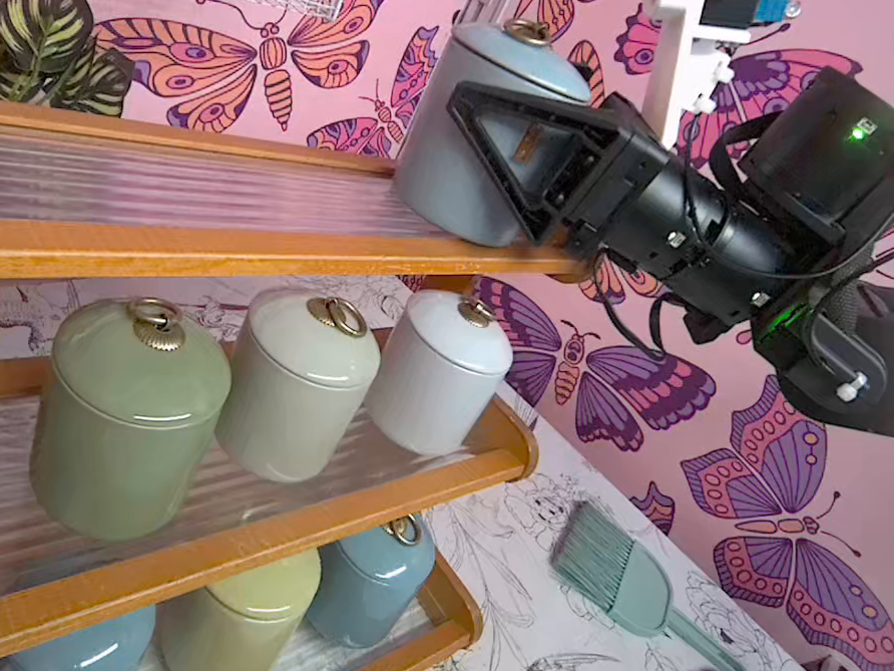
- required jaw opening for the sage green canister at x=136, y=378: 0.067 meters
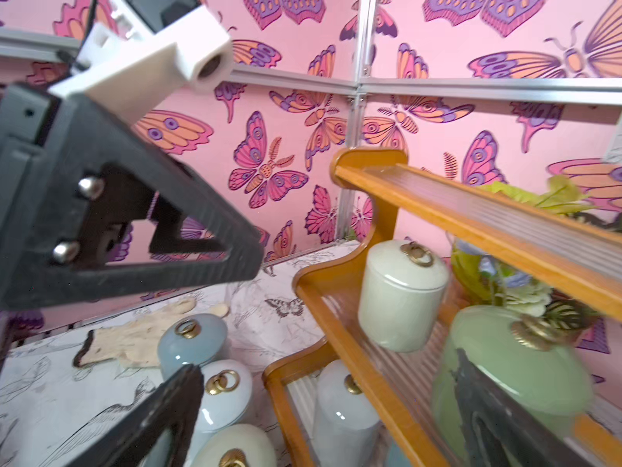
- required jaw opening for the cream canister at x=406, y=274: 0.069 meters
